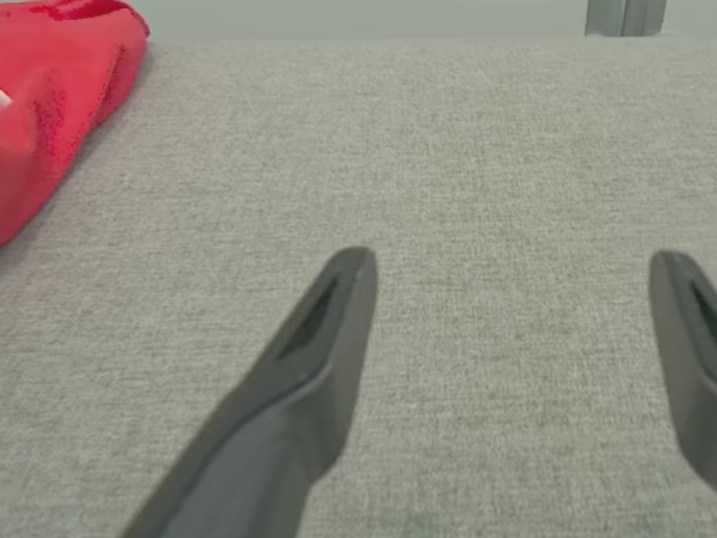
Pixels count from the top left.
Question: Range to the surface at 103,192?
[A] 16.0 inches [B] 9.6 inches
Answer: B

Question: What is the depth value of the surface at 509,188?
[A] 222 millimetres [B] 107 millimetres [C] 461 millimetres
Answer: A

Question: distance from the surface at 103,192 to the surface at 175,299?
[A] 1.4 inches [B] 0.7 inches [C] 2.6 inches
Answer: C

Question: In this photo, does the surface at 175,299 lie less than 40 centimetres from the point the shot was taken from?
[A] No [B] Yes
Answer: B

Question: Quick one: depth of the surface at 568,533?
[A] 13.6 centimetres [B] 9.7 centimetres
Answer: A

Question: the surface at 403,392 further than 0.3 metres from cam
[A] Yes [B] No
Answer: B

